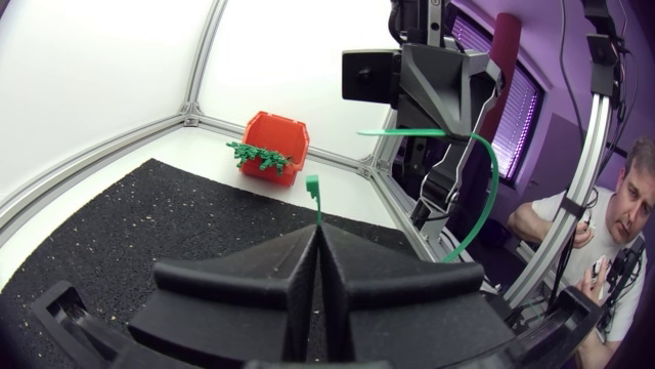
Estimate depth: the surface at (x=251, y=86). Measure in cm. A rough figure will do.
74 cm.
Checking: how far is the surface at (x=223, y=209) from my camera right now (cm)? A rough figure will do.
36 cm.
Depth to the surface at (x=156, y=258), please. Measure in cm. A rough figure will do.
21 cm.
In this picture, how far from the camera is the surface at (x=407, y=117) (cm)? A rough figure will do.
14 cm.
